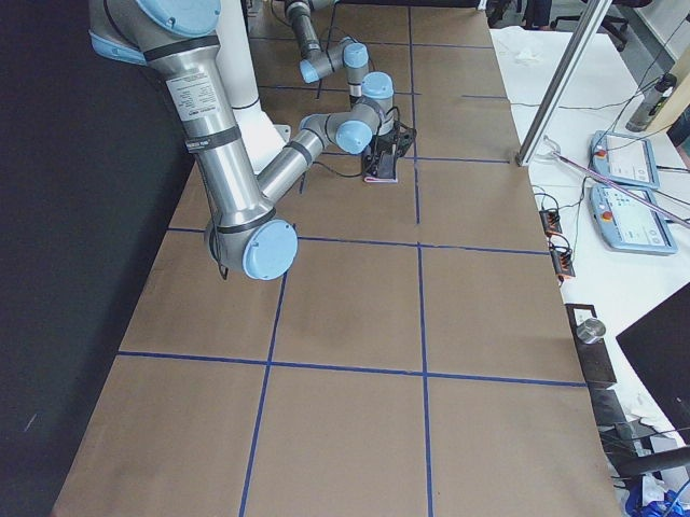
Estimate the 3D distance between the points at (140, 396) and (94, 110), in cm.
71.6
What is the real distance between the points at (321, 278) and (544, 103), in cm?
88.0
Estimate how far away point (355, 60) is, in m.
1.276
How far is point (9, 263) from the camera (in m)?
0.771
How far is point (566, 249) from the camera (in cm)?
129.0
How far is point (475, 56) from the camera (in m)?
1.864
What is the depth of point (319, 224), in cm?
128.1
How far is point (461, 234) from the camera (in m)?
1.262
